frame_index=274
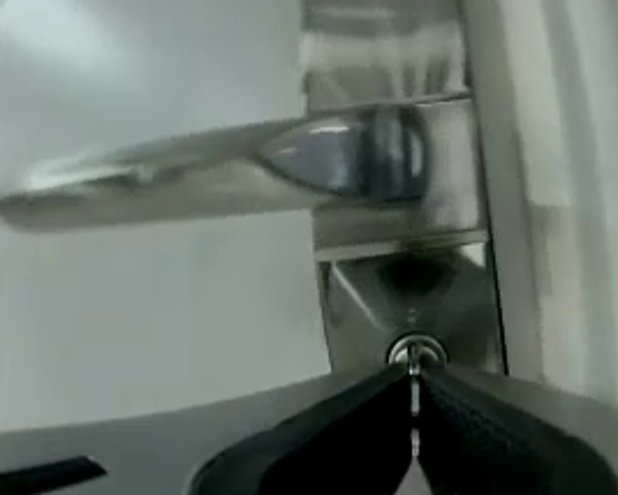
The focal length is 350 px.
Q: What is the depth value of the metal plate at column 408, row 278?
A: 12.1cm.
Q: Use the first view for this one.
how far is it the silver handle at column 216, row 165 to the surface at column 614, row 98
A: 11.7cm.
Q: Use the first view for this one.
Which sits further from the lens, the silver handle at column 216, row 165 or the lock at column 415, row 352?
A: The lock.
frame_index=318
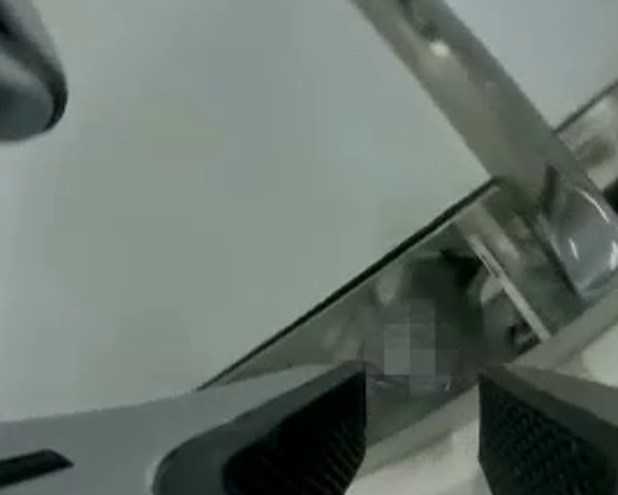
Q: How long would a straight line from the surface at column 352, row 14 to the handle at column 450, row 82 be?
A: 10.5cm.
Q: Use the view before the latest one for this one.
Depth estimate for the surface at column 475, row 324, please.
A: 11.5cm.
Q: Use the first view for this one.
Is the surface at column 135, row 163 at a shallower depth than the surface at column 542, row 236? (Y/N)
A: Y.
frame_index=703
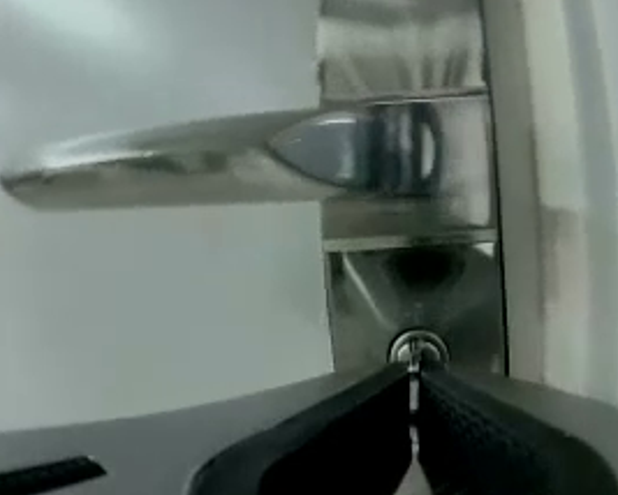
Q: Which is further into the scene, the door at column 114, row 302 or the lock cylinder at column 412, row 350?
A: The door.
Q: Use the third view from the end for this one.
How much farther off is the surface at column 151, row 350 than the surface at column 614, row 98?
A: 9.9cm.
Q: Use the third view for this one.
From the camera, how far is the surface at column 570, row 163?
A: 8.5cm.
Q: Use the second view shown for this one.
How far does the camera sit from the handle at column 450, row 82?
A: 7.9cm.
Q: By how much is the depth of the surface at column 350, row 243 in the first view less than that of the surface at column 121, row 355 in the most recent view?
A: 6.3cm.
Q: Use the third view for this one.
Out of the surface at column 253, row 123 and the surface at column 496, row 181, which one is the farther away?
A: The surface at column 496, row 181.
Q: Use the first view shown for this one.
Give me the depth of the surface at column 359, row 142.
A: 7.1cm.
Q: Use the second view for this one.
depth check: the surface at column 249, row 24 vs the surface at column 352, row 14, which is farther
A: The surface at column 249, row 24.
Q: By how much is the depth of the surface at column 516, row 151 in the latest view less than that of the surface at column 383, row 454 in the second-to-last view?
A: 4.6cm.
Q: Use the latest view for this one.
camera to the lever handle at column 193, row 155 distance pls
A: 8.0cm.
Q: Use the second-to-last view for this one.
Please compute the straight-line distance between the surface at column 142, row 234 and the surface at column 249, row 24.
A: 13.3cm.
